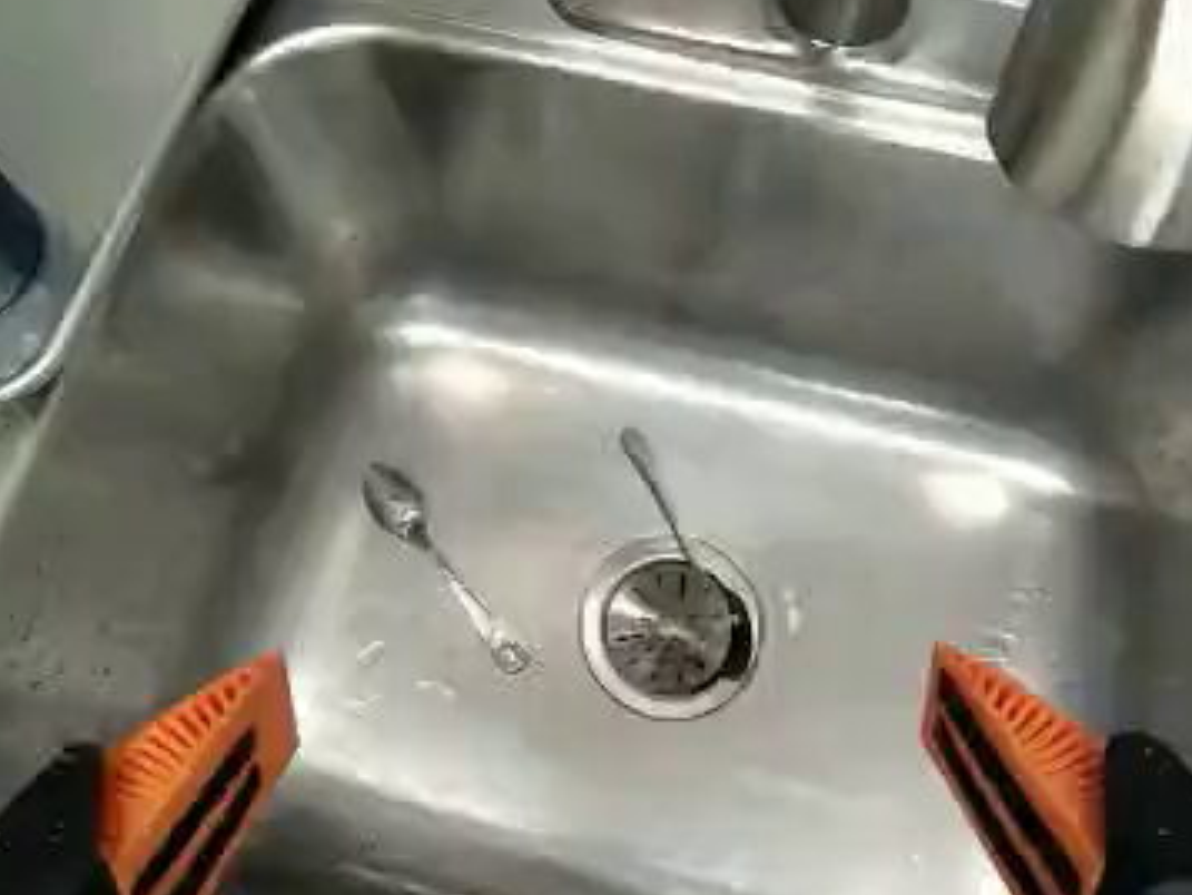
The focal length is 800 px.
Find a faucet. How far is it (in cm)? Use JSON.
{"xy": [1176, 61], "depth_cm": 12.9}
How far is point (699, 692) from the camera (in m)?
0.486
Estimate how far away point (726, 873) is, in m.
0.455
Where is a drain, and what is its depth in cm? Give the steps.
Location: (672, 629)
Edge pixels: (582, 629), (759, 629)
Apparent span = 759 - 582 = 177 px
Real span ≈ 11.0 cm
Distance = focal length · real span / apparent span = 800 · 11.0 / 177 = 49.7 cm
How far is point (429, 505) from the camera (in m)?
0.513
